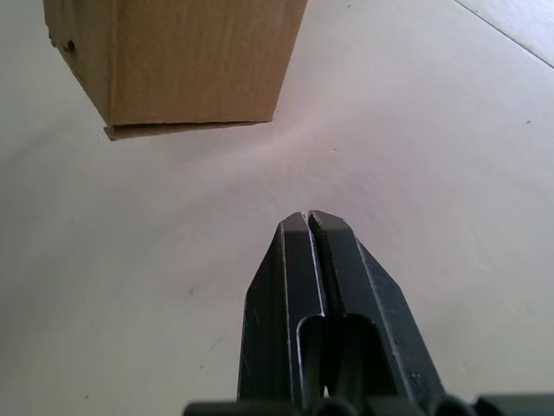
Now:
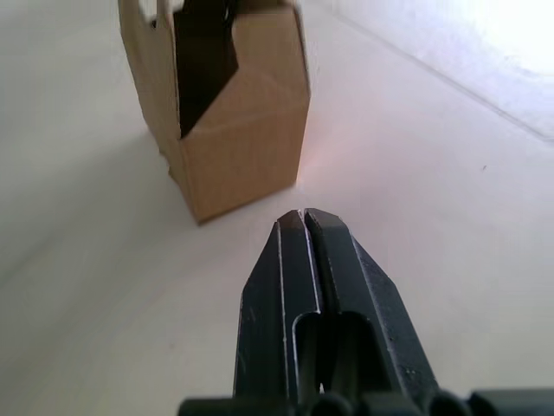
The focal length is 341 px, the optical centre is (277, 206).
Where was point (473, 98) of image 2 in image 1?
[518, 47]
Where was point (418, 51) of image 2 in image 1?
out of view
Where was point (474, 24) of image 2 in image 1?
out of view
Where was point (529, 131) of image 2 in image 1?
out of view
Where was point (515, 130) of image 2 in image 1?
out of view
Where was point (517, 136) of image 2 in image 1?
out of view
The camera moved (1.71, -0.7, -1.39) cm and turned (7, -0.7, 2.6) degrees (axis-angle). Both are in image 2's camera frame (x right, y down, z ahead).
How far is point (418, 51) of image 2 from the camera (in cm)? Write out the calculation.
Match in image 1: out of view, so can't triangulate
Depth by eye ≈ 29.6 cm
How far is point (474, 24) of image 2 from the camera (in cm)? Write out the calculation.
Match in image 1: out of view, so can't triangulate
Depth by eye ≈ 32.5 cm
